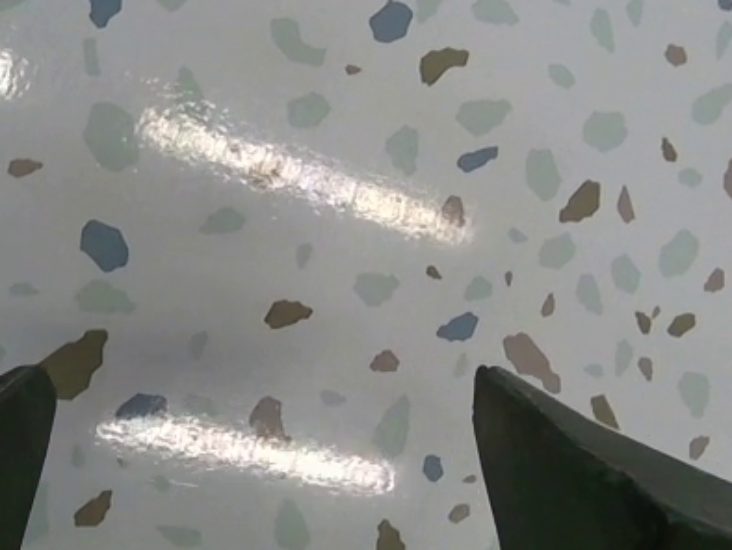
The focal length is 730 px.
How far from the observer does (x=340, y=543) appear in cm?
24.2

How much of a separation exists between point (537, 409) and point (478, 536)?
164 mm

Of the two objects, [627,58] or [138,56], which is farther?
[627,58]

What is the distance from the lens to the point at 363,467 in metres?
0.24

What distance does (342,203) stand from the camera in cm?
23.1

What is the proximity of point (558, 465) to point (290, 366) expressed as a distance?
0.14m

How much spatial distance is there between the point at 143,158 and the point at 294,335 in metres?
0.07

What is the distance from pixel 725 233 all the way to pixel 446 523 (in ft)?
0.52

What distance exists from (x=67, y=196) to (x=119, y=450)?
0.08 m

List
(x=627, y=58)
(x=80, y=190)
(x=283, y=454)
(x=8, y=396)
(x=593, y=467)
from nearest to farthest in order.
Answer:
(x=593, y=467) → (x=8, y=396) → (x=80, y=190) → (x=283, y=454) → (x=627, y=58)

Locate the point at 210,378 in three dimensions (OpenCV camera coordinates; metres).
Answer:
(-0.048, 0.032, 0.219)

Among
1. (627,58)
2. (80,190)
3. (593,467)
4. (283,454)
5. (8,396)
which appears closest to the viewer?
(593,467)

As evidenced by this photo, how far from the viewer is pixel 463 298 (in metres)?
0.25

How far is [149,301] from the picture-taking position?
0.688 ft

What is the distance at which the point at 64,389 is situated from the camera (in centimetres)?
20.2

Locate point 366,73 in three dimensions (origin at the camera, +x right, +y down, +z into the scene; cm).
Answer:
(0.0, -6.4, 23.0)

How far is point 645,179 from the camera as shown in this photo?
0.913ft

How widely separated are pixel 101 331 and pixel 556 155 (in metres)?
0.17

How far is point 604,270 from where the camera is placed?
27.5 centimetres

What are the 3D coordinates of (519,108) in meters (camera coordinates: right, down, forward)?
(0.052, -0.057, 0.254)

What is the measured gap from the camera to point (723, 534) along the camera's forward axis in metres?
0.07

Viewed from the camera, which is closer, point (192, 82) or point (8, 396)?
point (8, 396)
